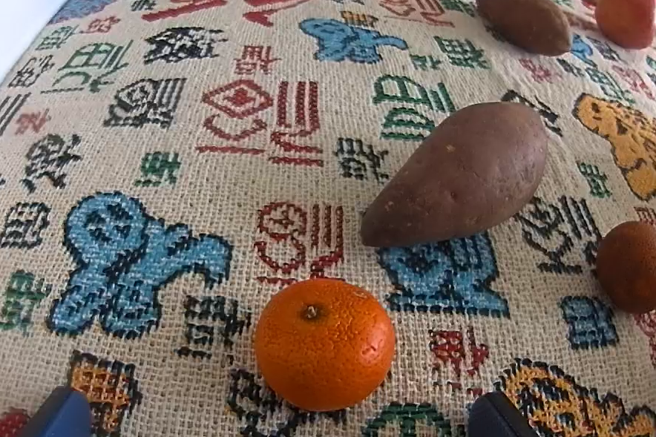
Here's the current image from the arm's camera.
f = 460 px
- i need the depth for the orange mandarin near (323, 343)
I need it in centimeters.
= 10.0
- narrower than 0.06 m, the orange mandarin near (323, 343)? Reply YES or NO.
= YES.
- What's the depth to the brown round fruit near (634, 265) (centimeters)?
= 11.5
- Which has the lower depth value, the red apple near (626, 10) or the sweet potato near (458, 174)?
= sweet potato
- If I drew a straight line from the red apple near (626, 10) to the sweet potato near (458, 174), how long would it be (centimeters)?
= 32.0
